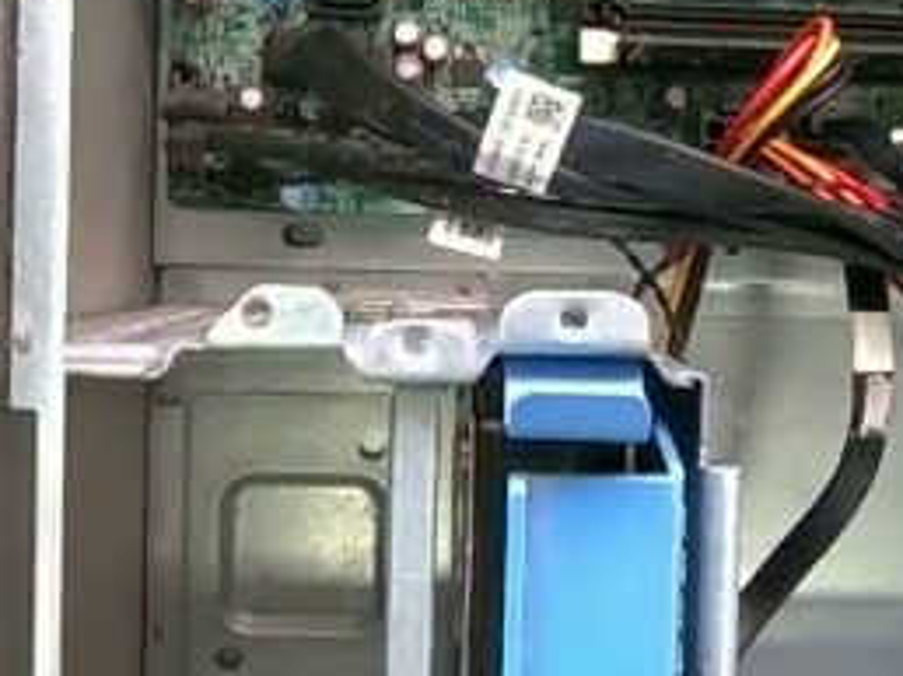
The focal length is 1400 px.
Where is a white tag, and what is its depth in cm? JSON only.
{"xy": [533, 113], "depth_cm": 22.7}
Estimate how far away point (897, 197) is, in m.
0.26
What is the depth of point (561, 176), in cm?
23.1
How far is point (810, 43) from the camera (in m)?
0.24
